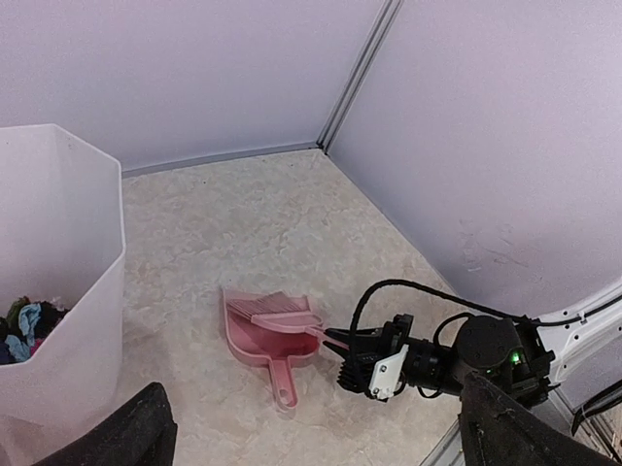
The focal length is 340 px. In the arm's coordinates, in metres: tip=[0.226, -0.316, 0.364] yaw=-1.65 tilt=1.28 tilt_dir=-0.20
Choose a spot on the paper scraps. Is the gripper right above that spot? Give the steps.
Paper scraps: pixel (24, 325)
Going straight down, the gripper lands: below the image
Gap right in the image ≈ -0.242 m
Gap up in the image ≈ 0.102 m
Image right, in the arm's axes = (cos(yaw), sin(yaw)) = (cos(-1.65), sin(-1.65)) = (-0.079, -0.997)
Image up, in the arm's axes = (-sin(yaw), cos(yaw)) = (0.997, -0.079)
Move = gap right × image right + gap up × image up = -0.242 × (-0.079, -0.997) + 0.102 × (0.997, -0.079) = (0.121, 0.233) m
Target = tip + move = (0.226, -0.316) + (0.121, 0.233) = (0.347, -0.083) m
Distance to move = √(0.121² + 0.233²) = 0.263 m
Lined up (within 0.02 m)? 0.263 ≥ 0.02, so no
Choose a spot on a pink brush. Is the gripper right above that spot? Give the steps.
Pink brush: pixel (276, 311)
Going straight down, the gripper lands: below the image
Gap right in the image ≈ 0.077 m
Gap up in the image ≈ 0.266 m
Image right, in the arm's axes = (cos(yaw), sin(yaw)) = (cos(-1.65), sin(-1.65)) = (-0.079, -0.997)
Image up, in the arm's axes = (-sin(yaw), cos(yaw)) = (0.997, -0.079)
Move = gap right × image right + gap up × image up = 0.077 × (-0.079, -0.997) + 0.266 × (0.997, -0.079) = (0.259, -0.098) m
Target = tip + move = (0.226, -0.316) + (0.259, -0.098) = (0.485, -0.414) m
Distance to move = √(0.259² + (-0.098)²) = 0.277 m
Lined up (within 0.02 m)? 0.277 ≥ 0.02, so no
